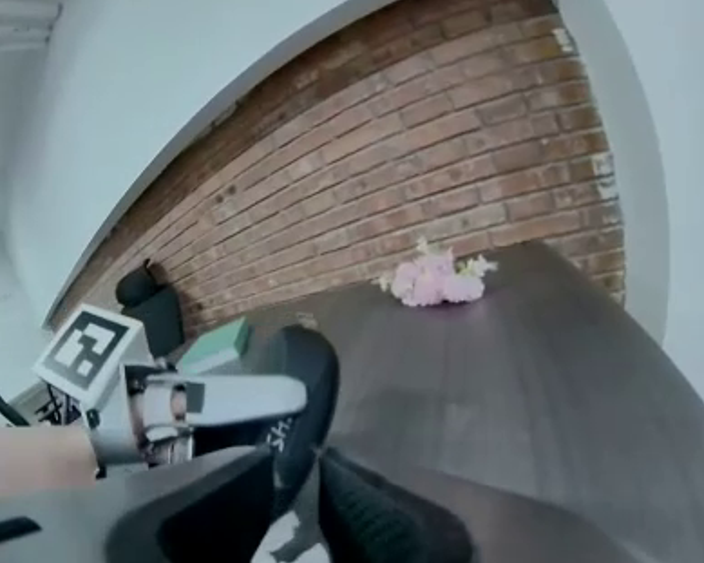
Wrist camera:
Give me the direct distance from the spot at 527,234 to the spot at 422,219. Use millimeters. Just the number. 271
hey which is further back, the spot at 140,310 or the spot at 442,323 spot at 140,310
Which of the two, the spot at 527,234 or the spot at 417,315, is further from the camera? spot at 527,234
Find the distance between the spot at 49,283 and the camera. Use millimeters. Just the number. 1586
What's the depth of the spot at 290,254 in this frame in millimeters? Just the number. 887
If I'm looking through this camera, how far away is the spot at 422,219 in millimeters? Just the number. 730
